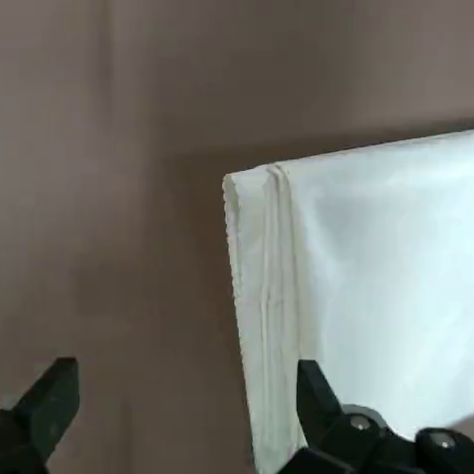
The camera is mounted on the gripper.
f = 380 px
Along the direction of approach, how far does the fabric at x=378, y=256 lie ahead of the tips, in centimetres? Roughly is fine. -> Around 11 centimetres
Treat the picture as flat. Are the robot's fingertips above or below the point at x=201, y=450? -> Above
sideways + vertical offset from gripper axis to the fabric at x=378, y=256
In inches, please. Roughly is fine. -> Right 5 inches / up 1 inch
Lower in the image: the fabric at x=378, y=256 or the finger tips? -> The finger tips
